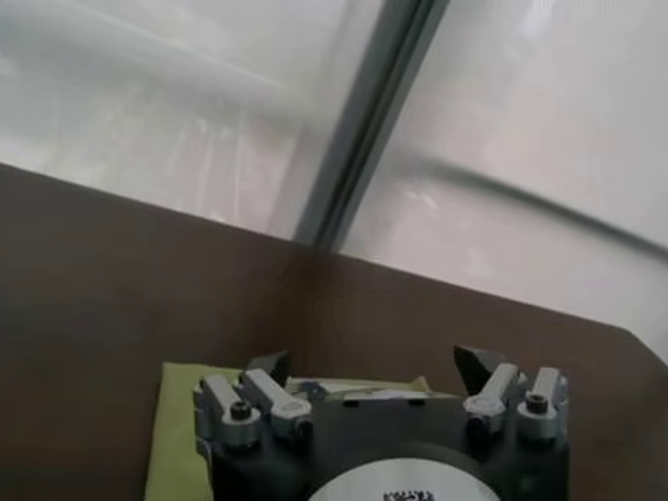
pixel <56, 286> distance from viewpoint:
43.0 centimeters
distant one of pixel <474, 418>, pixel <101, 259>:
pixel <101, 259>
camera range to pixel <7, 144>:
69.3 centimeters
